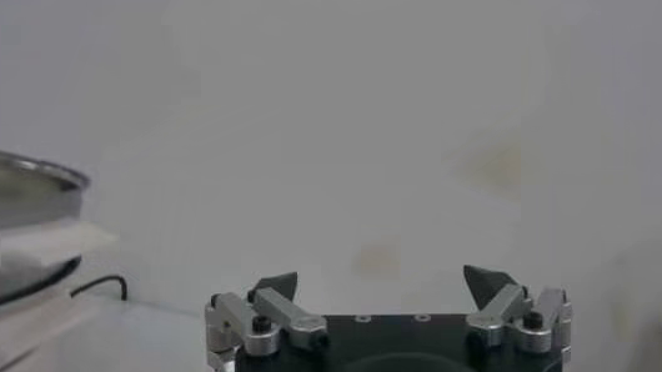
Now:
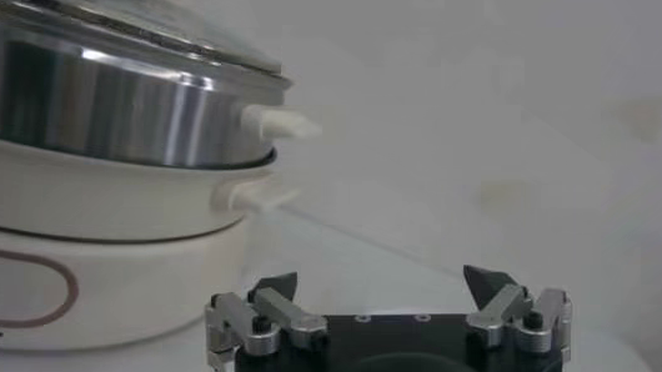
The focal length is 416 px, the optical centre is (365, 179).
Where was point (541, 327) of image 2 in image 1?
on the gripper
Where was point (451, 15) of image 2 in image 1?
[300, 84]
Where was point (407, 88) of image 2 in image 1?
[267, 160]
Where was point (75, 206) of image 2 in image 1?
out of view
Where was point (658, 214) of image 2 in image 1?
[530, 256]
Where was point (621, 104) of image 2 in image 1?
[475, 154]
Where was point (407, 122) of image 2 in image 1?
[272, 196]
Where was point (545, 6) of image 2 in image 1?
[389, 68]
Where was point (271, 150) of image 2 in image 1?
[65, 266]
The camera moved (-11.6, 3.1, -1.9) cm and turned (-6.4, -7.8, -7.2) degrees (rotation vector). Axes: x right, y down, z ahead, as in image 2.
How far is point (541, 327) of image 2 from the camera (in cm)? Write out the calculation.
In image 1: it moves with the camera, so can't triangulate
Estimated depth ≈ 15.3 cm
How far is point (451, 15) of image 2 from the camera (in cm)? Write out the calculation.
In image 1: (300, 84)
Lens distortion: small
Without the rotation = (300, 84) rotated by (6.4, 7.8, 7.2) degrees = (371, 31)
Parallax in x = 371 − 451 = -80 px
Pixels from centre = 371 − 365 = 6 px
Depth = (focal length × move right − pixels from centre × move ahead) ÷ parallax = (416 × (-11.6) − 6 × (-1.9)) ÷ (-80) = (-4825.6 − (-11.4)) ÷ (-80) = -4814.2 ÷ (-80) = 60.2 cm
